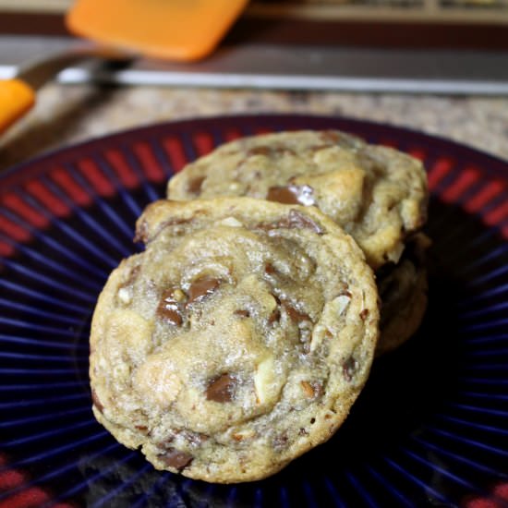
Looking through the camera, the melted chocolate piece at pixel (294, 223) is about 30.0cm away.
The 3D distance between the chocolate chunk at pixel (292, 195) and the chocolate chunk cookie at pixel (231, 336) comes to 5.2cm.
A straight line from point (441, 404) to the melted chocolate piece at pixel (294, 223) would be 6.4cm long.
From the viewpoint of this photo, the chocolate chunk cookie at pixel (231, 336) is 28.0cm away.
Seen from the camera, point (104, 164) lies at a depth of 38.6cm.
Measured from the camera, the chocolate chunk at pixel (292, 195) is 31.4cm away.
